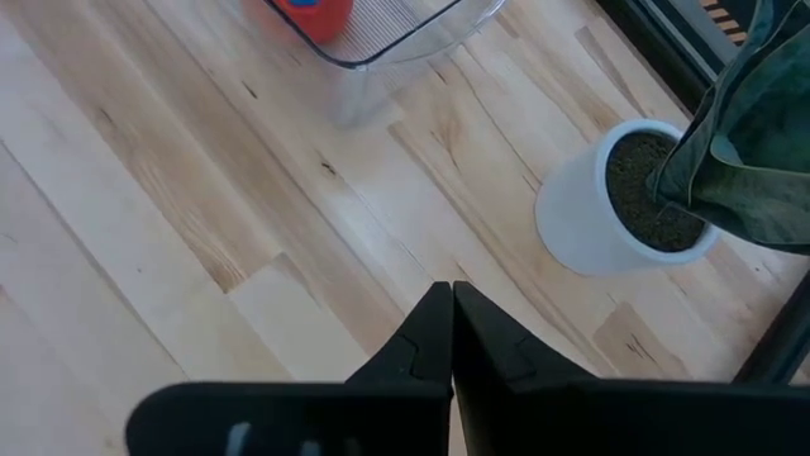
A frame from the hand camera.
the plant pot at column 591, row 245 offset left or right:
11 cm right
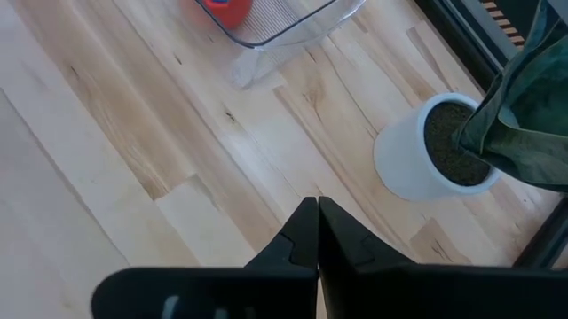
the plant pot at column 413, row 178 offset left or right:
11 cm right
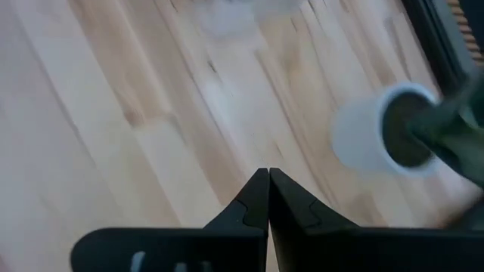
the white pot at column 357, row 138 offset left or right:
11 cm right
